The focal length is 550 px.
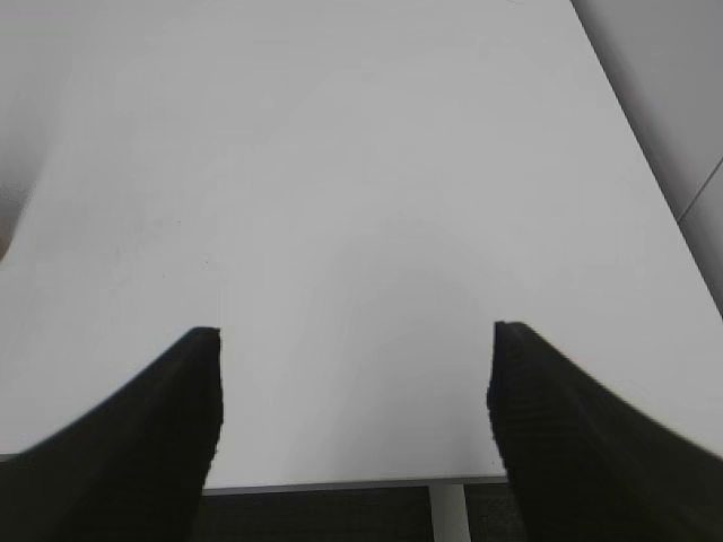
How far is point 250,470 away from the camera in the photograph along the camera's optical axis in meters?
0.328

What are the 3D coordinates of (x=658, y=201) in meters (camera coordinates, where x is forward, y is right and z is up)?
(0.453, 0.238, 0.040)

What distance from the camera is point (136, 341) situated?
37.4 centimetres

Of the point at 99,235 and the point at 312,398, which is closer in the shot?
the point at 312,398

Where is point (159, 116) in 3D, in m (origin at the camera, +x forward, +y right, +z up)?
(0.500, -0.183, 0.120)

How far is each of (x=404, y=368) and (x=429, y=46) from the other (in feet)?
1.152

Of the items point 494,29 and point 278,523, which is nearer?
point 494,29

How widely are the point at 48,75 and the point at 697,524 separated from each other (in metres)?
0.611

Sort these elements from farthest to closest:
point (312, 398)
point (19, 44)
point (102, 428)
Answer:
point (19, 44) → point (312, 398) → point (102, 428)

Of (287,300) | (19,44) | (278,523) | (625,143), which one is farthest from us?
(278,523)

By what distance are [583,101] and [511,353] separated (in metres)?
0.480

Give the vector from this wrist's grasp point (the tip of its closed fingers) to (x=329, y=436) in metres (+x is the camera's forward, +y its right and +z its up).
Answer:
(0.218, -0.020, -0.088)

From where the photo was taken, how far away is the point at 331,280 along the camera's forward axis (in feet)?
1.323

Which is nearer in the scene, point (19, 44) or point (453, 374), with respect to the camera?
point (453, 374)

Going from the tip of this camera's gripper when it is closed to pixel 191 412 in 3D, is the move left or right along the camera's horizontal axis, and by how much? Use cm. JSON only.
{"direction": "left", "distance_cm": 3.0}

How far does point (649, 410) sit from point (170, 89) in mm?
471

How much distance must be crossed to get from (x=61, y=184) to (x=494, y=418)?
0.439m

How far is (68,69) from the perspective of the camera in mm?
535

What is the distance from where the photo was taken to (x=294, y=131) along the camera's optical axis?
492 millimetres

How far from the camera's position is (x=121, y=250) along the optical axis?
1.365 feet

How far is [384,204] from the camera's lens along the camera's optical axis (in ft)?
1.460

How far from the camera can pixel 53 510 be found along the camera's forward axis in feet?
0.199

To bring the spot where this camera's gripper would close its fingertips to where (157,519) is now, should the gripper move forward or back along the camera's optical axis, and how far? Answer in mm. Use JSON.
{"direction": "back", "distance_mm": 36}

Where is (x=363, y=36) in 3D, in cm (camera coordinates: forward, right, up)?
(57.4, -0.1, 22.1)

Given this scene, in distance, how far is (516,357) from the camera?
102mm

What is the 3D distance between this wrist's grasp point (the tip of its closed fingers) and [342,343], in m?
0.257

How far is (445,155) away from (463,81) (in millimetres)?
102
